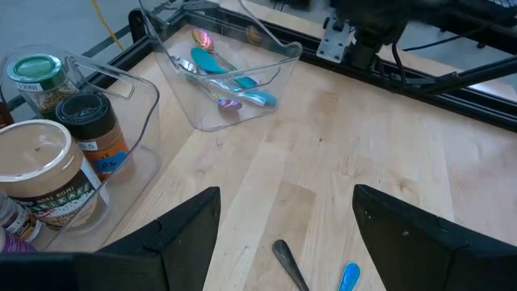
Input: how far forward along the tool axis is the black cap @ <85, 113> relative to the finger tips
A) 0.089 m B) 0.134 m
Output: B) 0.134 m
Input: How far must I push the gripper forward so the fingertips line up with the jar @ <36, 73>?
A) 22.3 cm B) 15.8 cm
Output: B) 15.8 cm
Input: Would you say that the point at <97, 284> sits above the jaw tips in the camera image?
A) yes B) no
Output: B) no
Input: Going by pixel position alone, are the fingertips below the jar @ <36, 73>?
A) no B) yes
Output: B) yes
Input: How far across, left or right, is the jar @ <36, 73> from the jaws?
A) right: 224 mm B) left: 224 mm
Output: B) left: 224 mm
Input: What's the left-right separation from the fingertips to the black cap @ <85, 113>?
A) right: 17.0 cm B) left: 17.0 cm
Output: B) left: 17.0 cm
